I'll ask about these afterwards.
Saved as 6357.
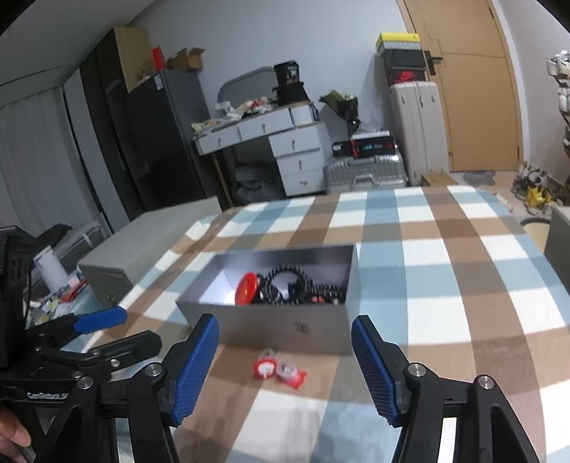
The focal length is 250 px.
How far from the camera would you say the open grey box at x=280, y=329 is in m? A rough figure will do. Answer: About 0.2 m.
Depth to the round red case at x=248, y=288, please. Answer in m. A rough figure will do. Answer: I'd say 0.3 m.
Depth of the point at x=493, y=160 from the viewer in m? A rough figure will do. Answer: Maybe 1.5 m.
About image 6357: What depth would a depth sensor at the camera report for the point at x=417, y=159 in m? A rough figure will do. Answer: Estimated at 1.4 m.
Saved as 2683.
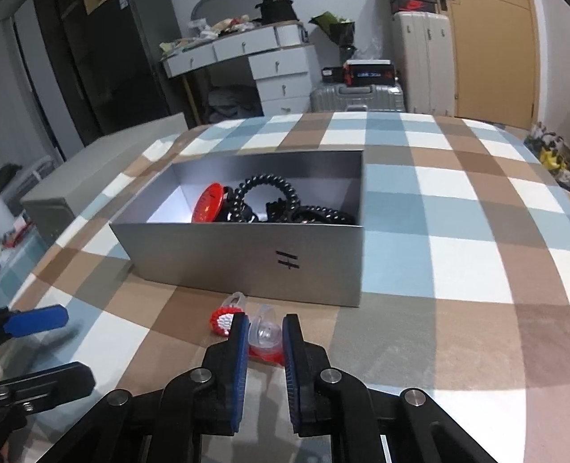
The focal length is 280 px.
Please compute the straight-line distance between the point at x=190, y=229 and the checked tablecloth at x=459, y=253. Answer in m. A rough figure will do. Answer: approx 0.2 m
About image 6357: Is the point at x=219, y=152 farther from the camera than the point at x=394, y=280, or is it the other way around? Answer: The point at x=219, y=152, I'd say.
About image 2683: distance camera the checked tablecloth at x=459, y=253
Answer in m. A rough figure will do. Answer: 0.2 m or so.
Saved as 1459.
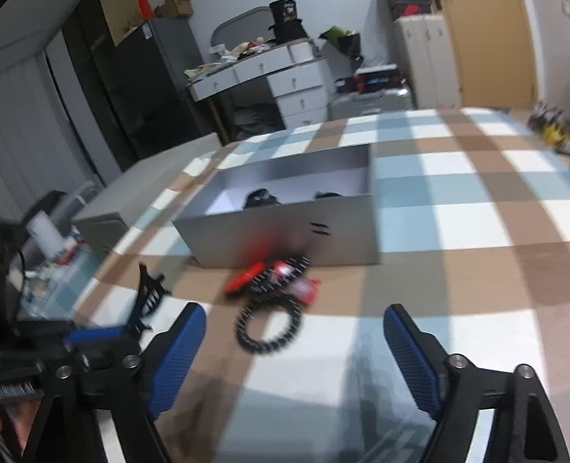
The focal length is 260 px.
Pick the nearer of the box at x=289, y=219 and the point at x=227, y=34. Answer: Looks like the box at x=289, y=219.
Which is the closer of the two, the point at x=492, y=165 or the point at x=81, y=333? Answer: The point at x=81, y=333 is in front.
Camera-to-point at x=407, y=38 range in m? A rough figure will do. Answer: Looks like 1.0 m.
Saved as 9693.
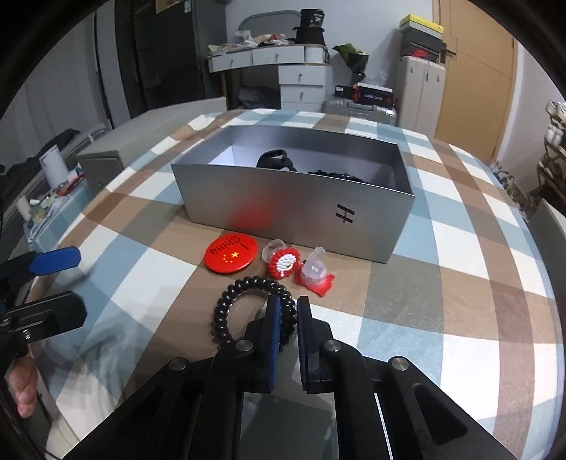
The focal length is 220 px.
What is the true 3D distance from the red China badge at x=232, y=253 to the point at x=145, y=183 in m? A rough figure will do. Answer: The distance is about 0.2 m.
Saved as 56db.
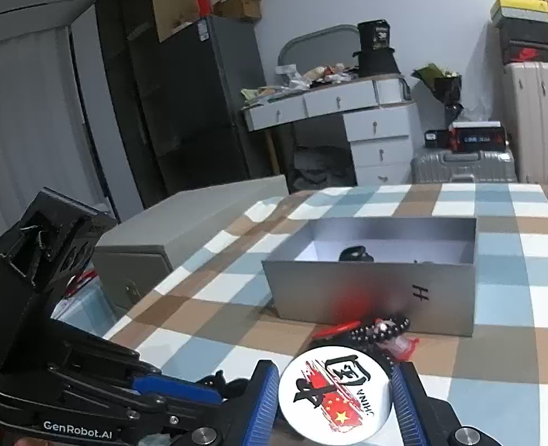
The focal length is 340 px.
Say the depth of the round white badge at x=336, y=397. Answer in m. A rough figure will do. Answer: It's 0.1 m away.
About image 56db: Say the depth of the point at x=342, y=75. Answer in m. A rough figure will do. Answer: Depth: 1.7 m.
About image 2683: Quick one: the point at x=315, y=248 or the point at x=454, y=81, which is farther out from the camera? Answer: The point at x=454, y=81, I'd say.
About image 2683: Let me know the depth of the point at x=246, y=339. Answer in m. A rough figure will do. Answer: It's about 0.1 m away.
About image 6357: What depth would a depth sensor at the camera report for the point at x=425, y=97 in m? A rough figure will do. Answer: The depth is 1.2 m.
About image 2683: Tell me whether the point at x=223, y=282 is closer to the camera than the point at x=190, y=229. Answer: No
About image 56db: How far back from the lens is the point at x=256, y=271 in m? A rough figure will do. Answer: I'd say 0.4 m.
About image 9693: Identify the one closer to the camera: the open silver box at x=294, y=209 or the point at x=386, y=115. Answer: Pretty sure it's the open silver box at x=294, y=209.
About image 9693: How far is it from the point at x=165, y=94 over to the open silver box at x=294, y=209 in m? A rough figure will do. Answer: Close to 2.3 m.
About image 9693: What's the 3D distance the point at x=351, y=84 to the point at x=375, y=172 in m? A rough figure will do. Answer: roughly 1.8 m
